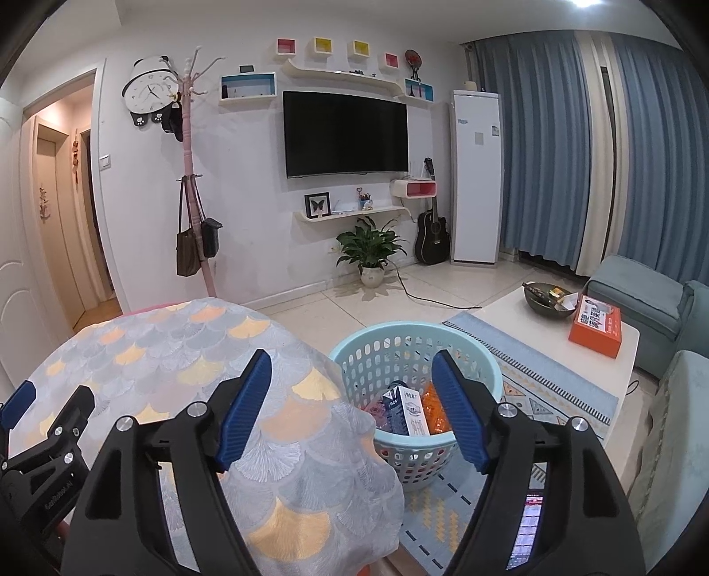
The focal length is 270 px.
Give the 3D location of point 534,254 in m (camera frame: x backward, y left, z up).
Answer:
(-2.367, -1.857, 0.356)

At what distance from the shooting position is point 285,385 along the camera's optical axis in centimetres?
25.7

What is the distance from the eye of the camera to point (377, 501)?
17.4 centimetres

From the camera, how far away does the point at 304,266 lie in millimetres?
2079

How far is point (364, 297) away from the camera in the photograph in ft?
6.830

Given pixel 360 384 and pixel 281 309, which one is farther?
pixel 281 309

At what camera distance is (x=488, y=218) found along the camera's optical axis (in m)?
2.368

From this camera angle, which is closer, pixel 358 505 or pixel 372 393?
pixel 358 505

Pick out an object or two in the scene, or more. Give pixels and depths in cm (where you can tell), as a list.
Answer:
- round table [177,355]: 30.1 cm
- white coffee table [510,309]: 100.0 cm
- patterned rug [523,355]: 73.9 cm
- orange wrapper [432,408]: 44.4 cm
- orange box [596,325]
- dark bowl [547,298]: 90.7 cm

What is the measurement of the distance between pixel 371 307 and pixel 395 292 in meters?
0.302

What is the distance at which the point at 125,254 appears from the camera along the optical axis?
52.35 inches

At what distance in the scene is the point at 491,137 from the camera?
2.039 metres

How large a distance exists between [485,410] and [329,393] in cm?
19.8

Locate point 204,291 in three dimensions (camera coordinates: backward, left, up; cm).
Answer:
(-171.0, 105.7, -1.9)

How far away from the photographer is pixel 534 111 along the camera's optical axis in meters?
1.853

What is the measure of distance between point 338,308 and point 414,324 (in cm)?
147.5

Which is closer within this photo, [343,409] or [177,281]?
[343,409]

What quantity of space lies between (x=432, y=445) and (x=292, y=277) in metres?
1.892
